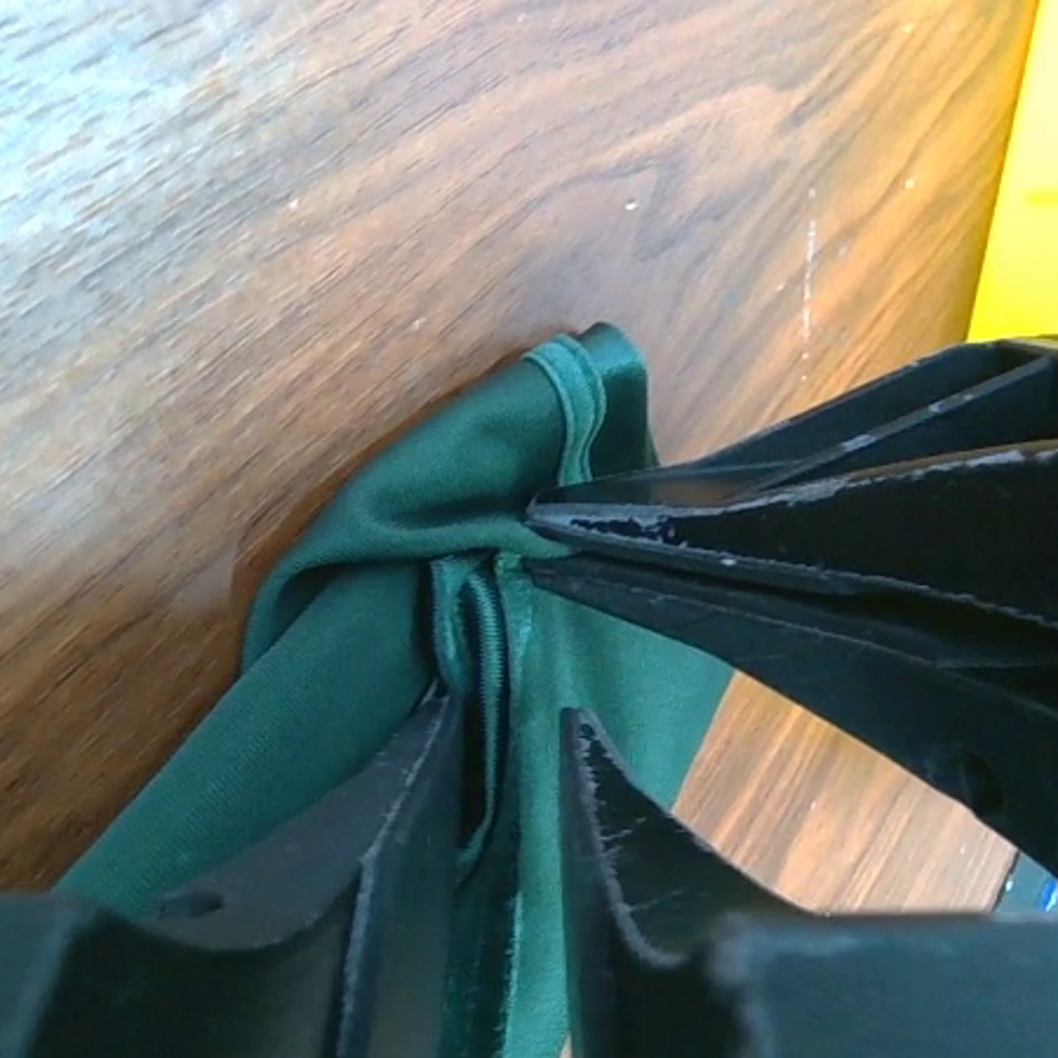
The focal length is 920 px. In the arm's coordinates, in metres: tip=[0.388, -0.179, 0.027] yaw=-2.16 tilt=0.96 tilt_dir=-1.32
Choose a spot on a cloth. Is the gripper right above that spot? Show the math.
Cloth: pixel (405, 593)
Going straight down, the gripper lands at: (447, 699)
Gap right in the image ~ -0.012 m
Gap up in the image ~ 0.022 m
Image right, in the arm's axes = (cos(yaw), sin(yaw)) = (cos(-2.16), sin(-2.16)) = (-0.556, -0.831)
Image up, in the arm's axes = (-sin(yaw), cos(yaw)) = (0.831, -0.556)
Move = gap right * image right + gap up * image up = -0.012 * (-0.556, -0.831) + 0.022 * (0.831, -0.556) = (0.025, -0.002) m
Target = tip + move = (0.388, -0.179) + (0.025, -0.002) = (0.413, -0.181) m
Distance to move = sqrt(0.025**2 + (-0.002)**2) = 0.025 m
Lined up (within 0.02 m)? 0.025 >= 0.02, so no
